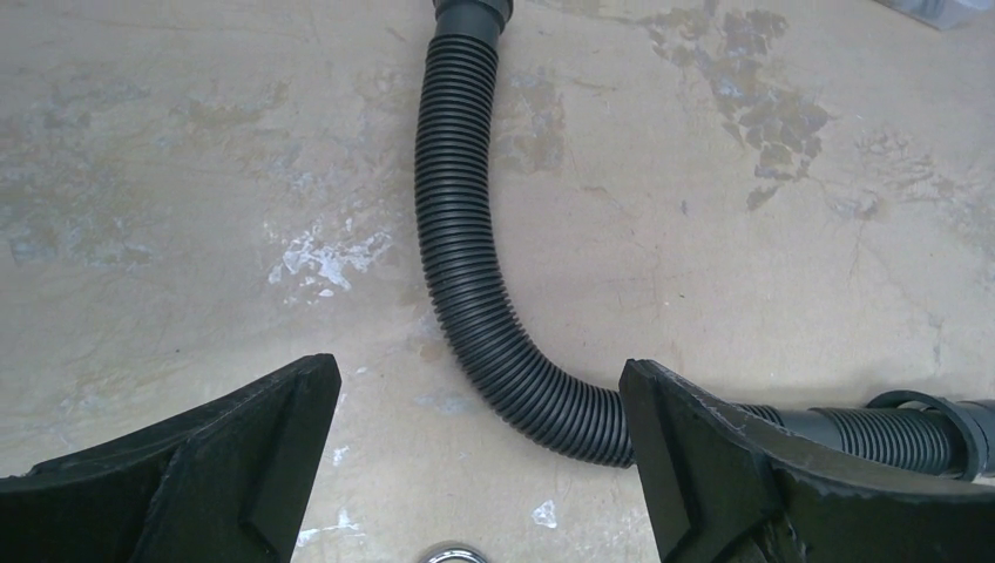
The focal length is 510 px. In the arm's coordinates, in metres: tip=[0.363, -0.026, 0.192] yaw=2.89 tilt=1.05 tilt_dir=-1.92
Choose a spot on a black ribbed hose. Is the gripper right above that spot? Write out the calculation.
Black ribbed hose: pixel (561, 411)
Going straight down, the gripper lands at: (443, 377)
Gap right in the picture ≈ 0.066 m
Gap up in the picture ≈ -0.019 m
Picture right, in the arm's axes = (cos(yaw), sin(yaw)) = (cos(2.89), sin(2.89)) = (-0.969, 0.249)
Picture up, in the arm's axes = (-sin(yaw), cos(yaw)) = (-0.249, -0.969)
Move = gap right × picture right + gap up × picture up = 0.066 × (-0.969, 0.249) + (-0.019) × (-0.249, -0.969) = (-0.059, 0.035) m
Target = tip + move = (0.363, -0.026) + (-0.059, 0.035) = (0.304, 0.009) m
Length of the move = √((-0.059)² + 0.035²) = 0.069 m
Lined up (within 0.02 m)? 0.069 ≥ 0.02, so no
